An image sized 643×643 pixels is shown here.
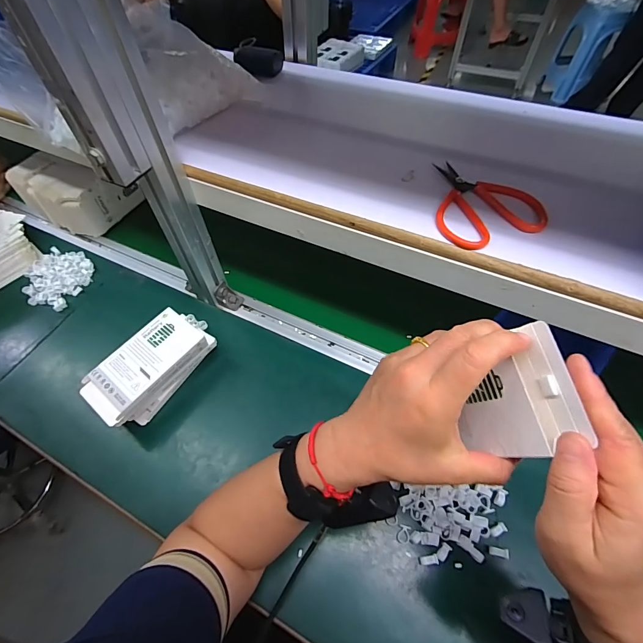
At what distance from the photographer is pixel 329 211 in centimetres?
37.0

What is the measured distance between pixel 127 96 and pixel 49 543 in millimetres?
1186

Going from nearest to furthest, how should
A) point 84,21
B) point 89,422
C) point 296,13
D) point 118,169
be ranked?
point 84,21, point 118,169, point 89,422, point 296,13

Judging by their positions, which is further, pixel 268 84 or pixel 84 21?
pixel 268 84

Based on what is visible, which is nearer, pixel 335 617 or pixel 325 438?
pixel 325 438

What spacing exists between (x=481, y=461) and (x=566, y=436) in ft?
0.18

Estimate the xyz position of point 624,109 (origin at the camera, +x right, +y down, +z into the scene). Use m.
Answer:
(1.676, -1.177, 2.053)

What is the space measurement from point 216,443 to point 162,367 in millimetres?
120

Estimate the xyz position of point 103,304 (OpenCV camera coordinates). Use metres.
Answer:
(-0.366, -0.028, 0.578)

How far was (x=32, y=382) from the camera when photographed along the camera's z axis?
50.3 cm

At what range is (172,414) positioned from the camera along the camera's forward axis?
1.578 feet

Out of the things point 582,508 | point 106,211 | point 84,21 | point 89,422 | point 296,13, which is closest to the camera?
point 582,508

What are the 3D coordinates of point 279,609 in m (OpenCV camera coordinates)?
(-0.044, 0.295, 0.362)

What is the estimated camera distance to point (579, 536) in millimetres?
195

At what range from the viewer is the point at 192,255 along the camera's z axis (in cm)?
48.2

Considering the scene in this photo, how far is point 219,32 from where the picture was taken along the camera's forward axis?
1.00m

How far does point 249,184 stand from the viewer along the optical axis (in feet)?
1.27

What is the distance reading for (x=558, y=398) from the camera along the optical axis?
0.710ft

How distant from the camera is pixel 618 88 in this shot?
2000 millimetres

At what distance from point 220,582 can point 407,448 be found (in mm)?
199

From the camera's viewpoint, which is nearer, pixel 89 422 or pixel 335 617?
pixel 335 617

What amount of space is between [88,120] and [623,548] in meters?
0.47

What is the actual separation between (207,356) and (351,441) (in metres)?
0.34
